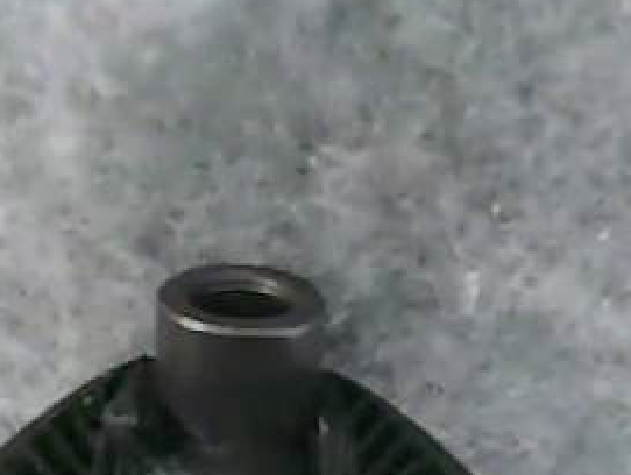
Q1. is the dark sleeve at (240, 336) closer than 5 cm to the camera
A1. nope

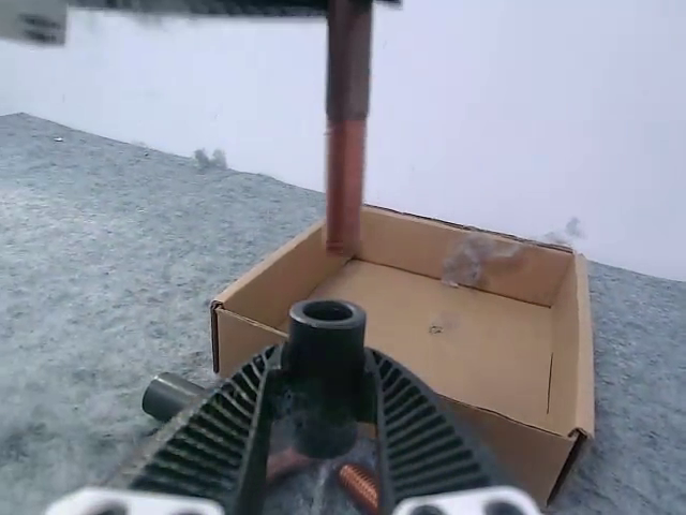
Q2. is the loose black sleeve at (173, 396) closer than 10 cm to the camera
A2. nope

